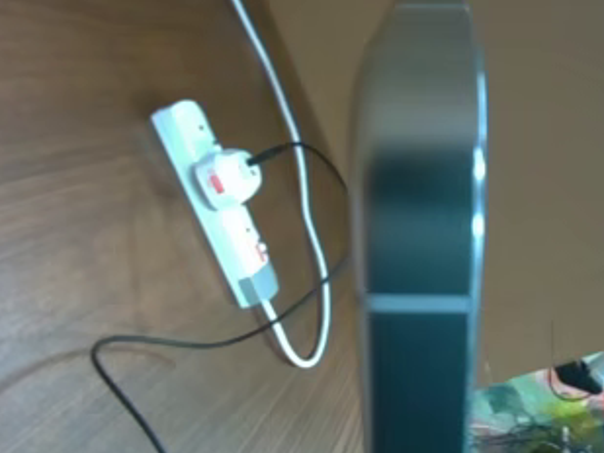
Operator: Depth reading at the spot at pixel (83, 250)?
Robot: 49.3 cm
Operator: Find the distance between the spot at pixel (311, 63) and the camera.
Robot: 96.3 cm
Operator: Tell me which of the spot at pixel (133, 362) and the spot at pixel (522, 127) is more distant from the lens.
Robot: the spot at pixel (522, 127)
